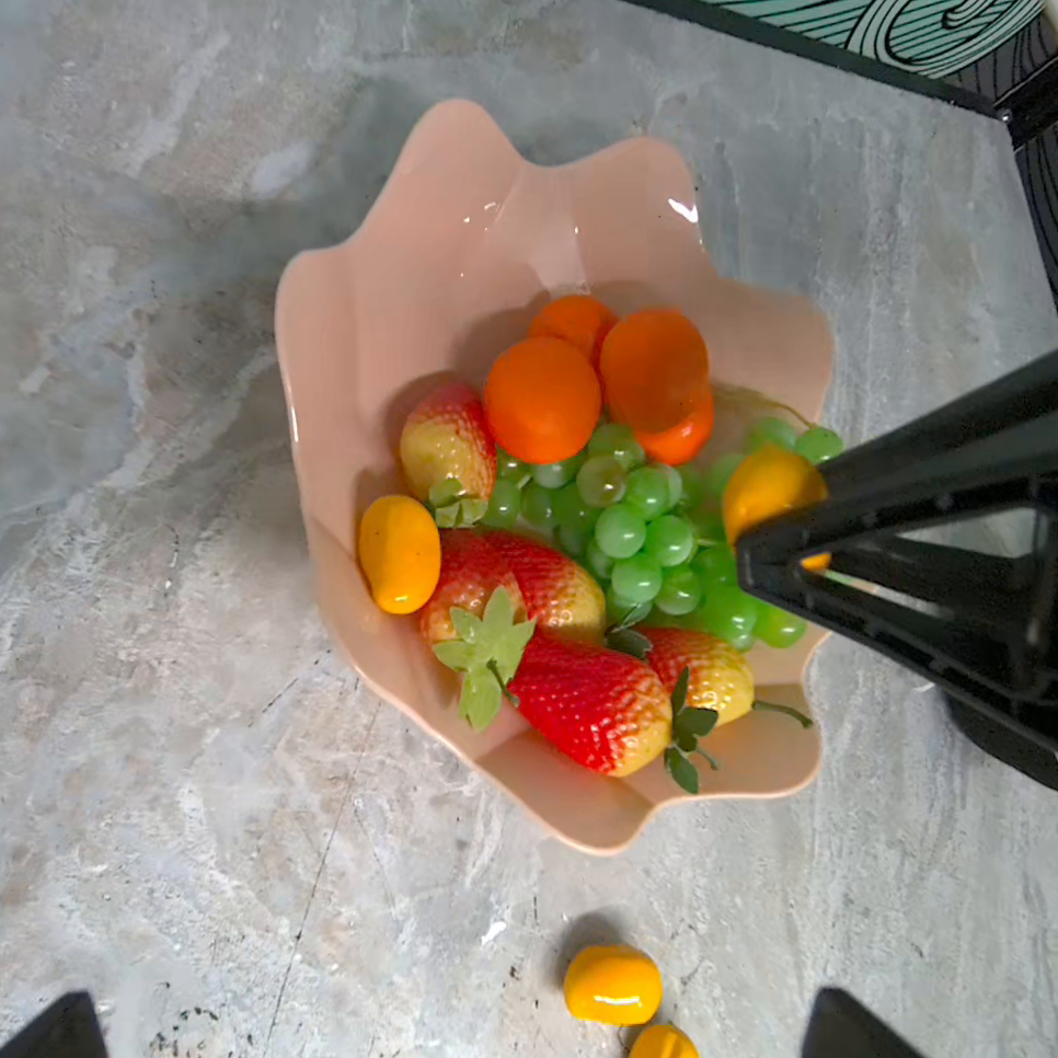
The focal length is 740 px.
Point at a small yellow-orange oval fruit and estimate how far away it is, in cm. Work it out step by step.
Pixel: (613, 977)
Edge pixels: (564, 985), (662, 985)
Span in the image = 662 - 564 = 98 px
True span ≈ 3.7 cm
Distance from the camera = focal length · true span / span in the image = 740 · 3.7 / 98 = 27.9 cm
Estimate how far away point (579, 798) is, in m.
0.237
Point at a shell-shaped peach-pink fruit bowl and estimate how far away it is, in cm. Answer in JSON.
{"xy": [489, 233], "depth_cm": 28.6}
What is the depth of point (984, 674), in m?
0.160
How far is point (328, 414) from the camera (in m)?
0.238
